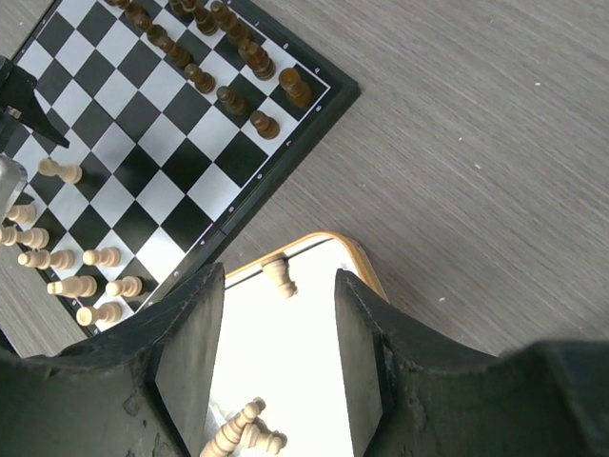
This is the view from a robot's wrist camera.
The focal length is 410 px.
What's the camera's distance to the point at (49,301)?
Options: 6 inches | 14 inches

14 inches

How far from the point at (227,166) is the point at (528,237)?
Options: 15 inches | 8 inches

8 inches

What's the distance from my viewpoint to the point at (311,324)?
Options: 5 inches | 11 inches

11 inches

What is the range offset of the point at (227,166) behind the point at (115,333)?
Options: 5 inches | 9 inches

9 inches

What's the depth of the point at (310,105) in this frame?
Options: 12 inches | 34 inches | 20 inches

12 inches

